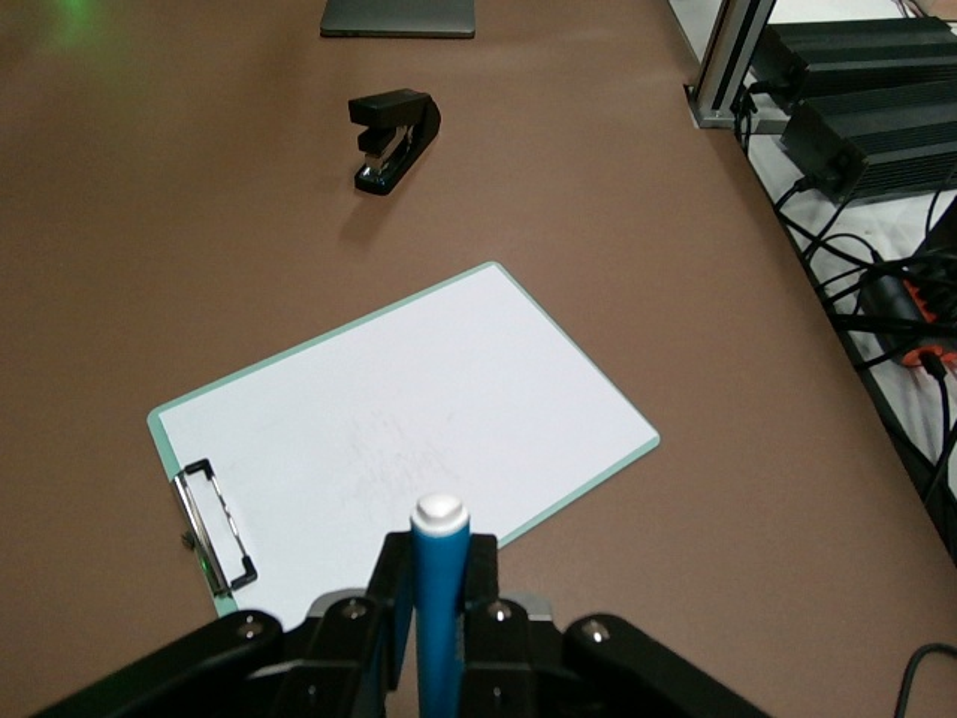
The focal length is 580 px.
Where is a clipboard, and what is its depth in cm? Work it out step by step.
Position in the image: (456, 392)
Opposite edges: (189, 538), (590, 362)
Span in pixels = √((590 - 189)² + (538 - 362)²) = 438 px
Actual span ≈ 30.8 cm
Distance from the camera = focal length × actual span / span in pixels = 580 × 30.8 / 438 = 40.8 cm
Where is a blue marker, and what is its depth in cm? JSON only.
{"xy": [440, 516], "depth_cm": 14.2}
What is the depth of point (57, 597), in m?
0.342
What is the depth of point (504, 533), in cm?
37.5
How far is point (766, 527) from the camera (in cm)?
38.6
